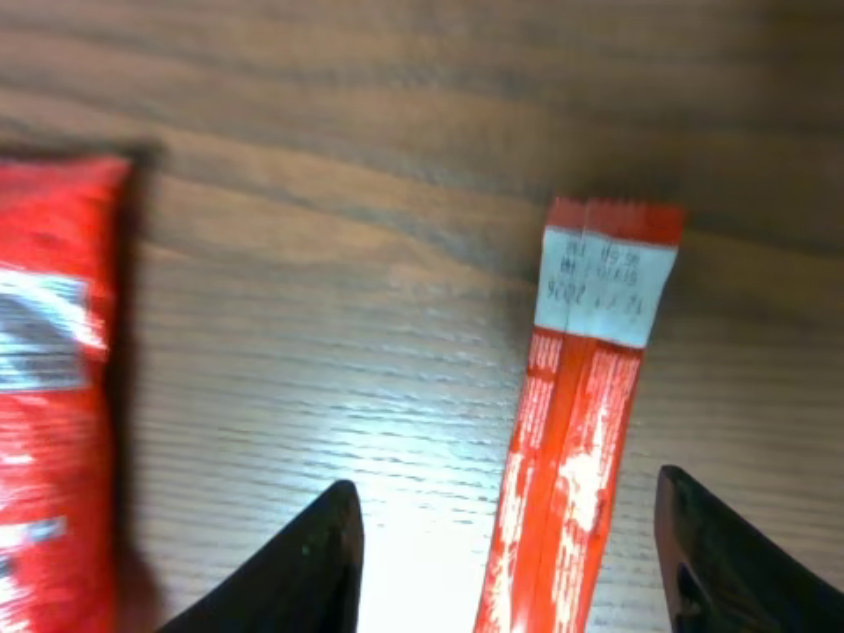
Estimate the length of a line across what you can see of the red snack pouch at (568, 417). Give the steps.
Real size ≈ 2.7 cm
Edges: (519, 406), (625, 431)
Size in the image = sqrt((625 - 519)^2 + (431 - 406)^2) = 109 px
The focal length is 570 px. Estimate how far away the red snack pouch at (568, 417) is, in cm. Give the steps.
Depth = focal length * real size / size in the image = 570 * 2.7 / 109 = 14.1 cm
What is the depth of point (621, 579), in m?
0.155
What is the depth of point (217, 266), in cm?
16.0
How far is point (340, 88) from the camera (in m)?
0.152
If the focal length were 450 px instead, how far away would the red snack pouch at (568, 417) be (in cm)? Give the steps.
Depth = focal length * real size / size in the image = 450 * 2.7 / 109 = 11.1 cm
